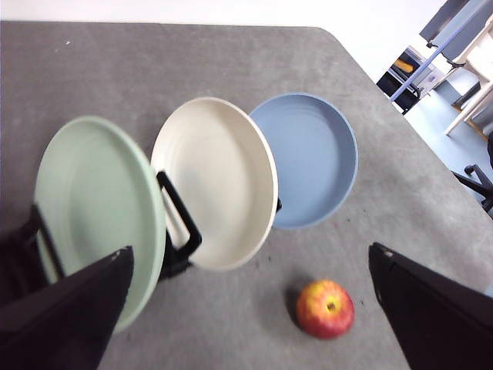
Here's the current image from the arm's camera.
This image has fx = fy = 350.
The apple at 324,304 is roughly 0.075 metres across.
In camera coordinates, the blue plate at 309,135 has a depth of 0.521 metres.
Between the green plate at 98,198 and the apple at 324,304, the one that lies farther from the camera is the apple.
